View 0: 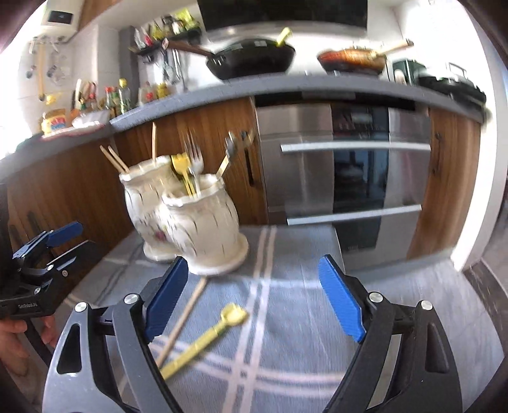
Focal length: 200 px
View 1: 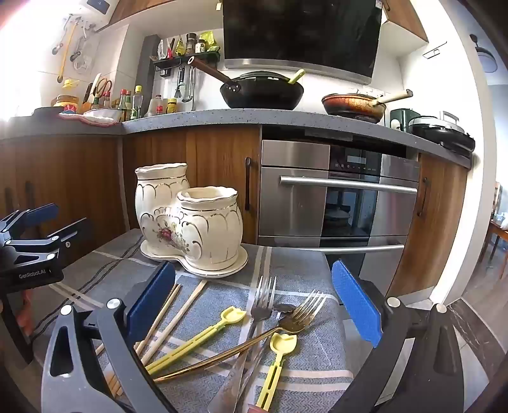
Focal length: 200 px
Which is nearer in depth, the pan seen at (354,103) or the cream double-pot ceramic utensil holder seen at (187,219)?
the cream double-pot ceramic utensil holder
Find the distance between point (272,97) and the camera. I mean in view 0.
46.5cm
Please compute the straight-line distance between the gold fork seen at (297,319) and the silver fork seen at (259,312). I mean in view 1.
4.5cm
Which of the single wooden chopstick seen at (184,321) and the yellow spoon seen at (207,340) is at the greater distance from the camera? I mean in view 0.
the single wooden chopstick
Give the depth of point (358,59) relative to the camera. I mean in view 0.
48.9cm
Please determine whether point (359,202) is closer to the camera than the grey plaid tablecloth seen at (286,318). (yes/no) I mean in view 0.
no
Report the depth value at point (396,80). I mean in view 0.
64.4cm
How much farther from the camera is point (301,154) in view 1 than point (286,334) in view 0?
36.7cm
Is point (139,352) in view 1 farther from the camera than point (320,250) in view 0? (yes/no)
no
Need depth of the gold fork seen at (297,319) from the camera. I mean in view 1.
17.9cm
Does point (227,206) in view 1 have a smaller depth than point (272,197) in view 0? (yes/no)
yes
